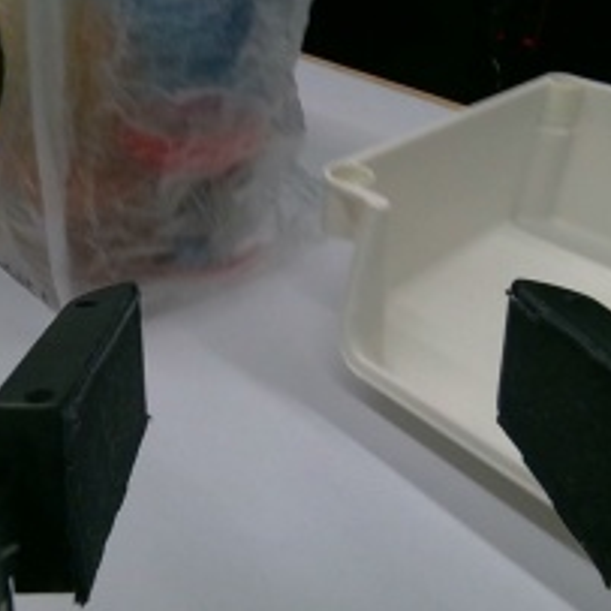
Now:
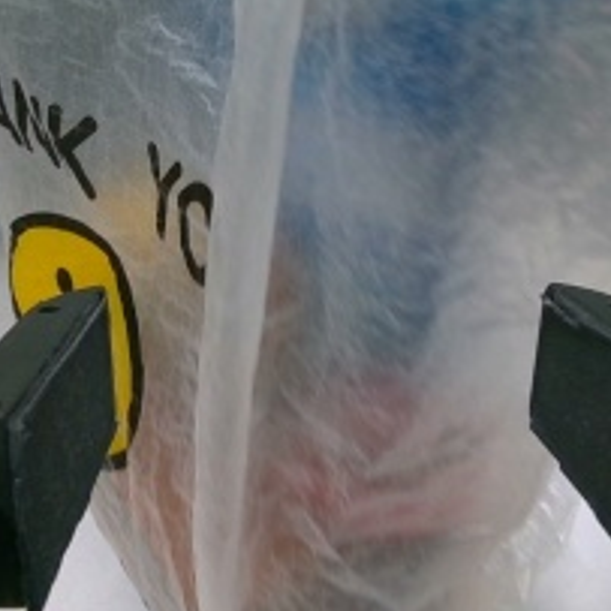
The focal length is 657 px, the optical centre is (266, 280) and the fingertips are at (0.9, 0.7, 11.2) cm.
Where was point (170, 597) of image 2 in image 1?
[28, 242]
